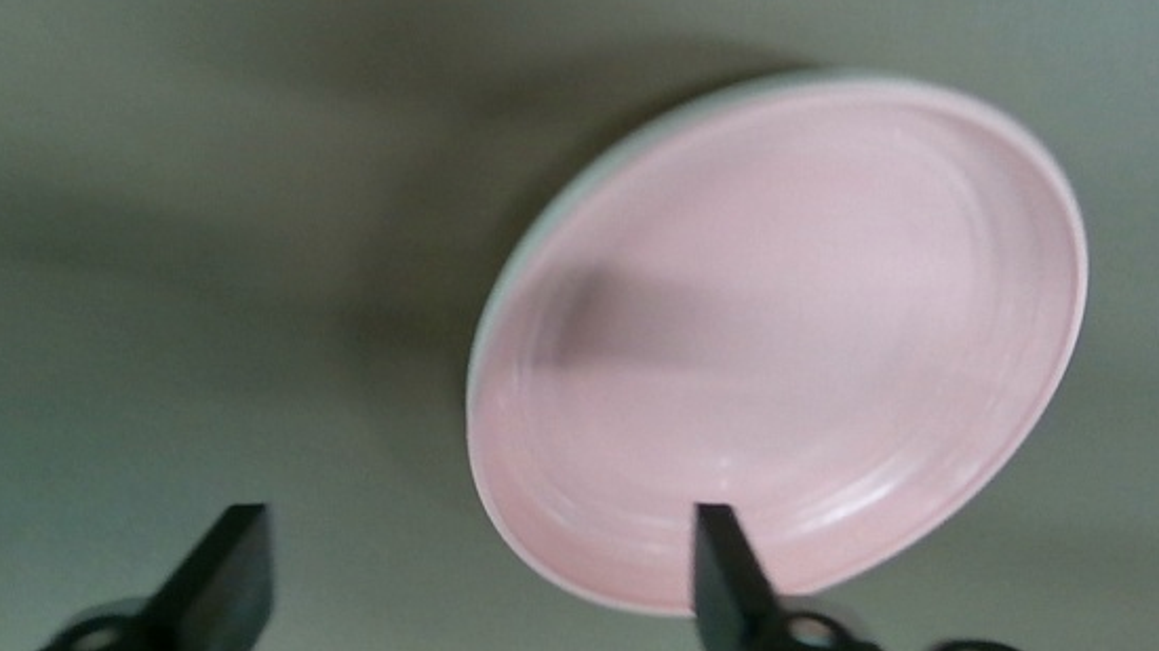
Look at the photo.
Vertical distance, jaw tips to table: 9.6 centimeters
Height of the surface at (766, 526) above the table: 1.7 centimeters
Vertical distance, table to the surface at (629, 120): 0.0 centimeters
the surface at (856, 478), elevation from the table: 1.6 centimeters
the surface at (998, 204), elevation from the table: 1.6 centimeters
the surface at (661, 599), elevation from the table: 2.3 centimeters
